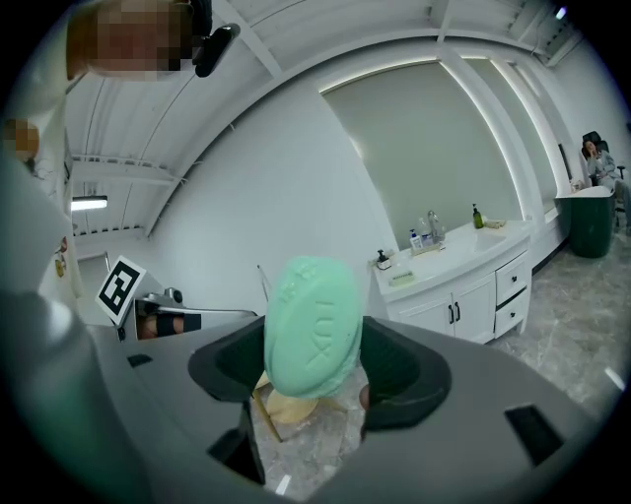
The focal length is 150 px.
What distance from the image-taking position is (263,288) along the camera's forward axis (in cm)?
141.9

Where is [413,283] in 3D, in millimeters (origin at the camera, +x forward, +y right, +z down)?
(591, 436, 153)

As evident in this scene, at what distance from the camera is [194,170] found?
1529mm

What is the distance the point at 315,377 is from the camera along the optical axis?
6.5 centimetres

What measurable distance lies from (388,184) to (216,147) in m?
1.929

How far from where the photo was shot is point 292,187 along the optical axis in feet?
3.901

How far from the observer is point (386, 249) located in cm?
104.7

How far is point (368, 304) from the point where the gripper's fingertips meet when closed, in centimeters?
119.2

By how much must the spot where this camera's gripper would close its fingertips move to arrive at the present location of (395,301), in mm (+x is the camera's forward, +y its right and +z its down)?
(536, 387, 195)

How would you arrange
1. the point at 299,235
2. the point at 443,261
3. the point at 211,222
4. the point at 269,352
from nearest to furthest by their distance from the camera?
the point at 269,352 → the point at 443,261 → the point at 299,235 → the point at 211,222

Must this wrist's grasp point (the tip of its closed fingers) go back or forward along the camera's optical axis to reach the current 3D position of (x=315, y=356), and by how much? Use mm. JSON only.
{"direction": "back", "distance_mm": 39}

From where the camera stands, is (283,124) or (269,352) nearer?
(269,352)

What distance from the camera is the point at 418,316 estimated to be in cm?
62.0

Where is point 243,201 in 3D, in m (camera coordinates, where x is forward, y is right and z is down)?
(1.351, -0.723, -0.483)

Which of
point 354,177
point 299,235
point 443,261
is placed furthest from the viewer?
point 299,235

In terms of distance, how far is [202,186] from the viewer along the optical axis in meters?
1.509

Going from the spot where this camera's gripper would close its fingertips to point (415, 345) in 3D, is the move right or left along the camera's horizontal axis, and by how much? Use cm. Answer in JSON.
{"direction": "right", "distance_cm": 4.9}

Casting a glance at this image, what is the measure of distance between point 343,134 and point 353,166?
11.79 inches

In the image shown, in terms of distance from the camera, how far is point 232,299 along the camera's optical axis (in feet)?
5.229

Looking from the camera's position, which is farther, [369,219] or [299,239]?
[299,239]

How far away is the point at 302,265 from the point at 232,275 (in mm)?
1744

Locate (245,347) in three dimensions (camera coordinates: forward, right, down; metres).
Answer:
(0.061, -0.034, 0.048)

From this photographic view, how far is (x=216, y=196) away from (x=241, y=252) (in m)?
0.727

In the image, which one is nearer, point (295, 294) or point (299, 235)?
point (295, 294)

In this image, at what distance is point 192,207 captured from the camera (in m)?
1.616

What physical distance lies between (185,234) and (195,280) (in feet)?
2.202

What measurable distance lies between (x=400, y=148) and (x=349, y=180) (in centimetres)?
55.7
